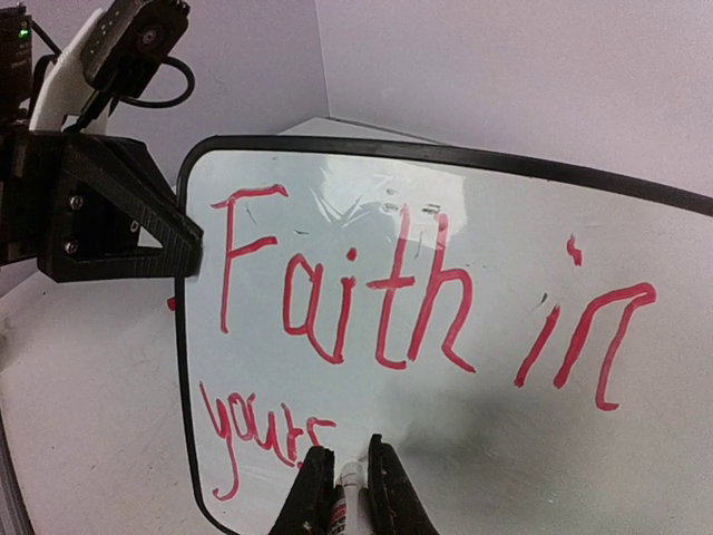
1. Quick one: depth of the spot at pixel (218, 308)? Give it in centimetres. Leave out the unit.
14.3
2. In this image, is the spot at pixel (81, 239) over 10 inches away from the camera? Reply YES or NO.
NO.
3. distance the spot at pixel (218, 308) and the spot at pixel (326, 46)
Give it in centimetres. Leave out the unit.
72.4
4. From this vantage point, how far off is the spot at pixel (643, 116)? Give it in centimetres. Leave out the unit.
37.3
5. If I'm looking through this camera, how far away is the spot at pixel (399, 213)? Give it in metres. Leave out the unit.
0.112
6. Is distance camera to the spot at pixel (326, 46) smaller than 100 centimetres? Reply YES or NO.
YES.
